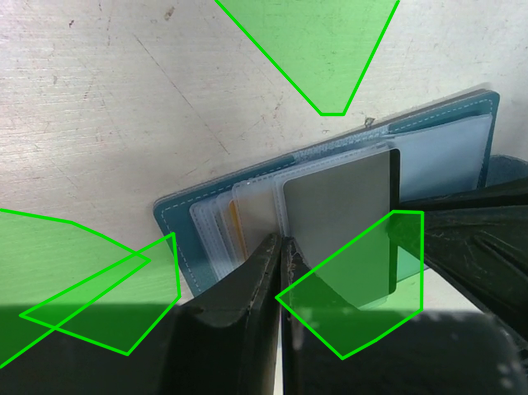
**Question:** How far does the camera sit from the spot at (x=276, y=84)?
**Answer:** approximately 5.1 inches

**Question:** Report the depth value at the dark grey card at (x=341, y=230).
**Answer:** approximately 6.4 inches

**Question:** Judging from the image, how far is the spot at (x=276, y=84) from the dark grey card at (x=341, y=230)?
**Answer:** approximately 2.9 inches

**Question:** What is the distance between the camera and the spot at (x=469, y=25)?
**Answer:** approximately 5.5 inches

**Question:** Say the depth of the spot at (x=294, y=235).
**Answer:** approximately 6.1 inches

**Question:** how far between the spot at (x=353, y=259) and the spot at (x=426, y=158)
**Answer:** approximately 2.3 inches

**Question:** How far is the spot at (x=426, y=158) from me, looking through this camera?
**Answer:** approximately 6.4 inches

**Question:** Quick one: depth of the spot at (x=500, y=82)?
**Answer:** approximately 6.3 inches

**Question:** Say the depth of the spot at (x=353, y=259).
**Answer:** approximately 6.8 inches

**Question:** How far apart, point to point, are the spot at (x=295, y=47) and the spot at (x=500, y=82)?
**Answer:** approximately 4.2 inches

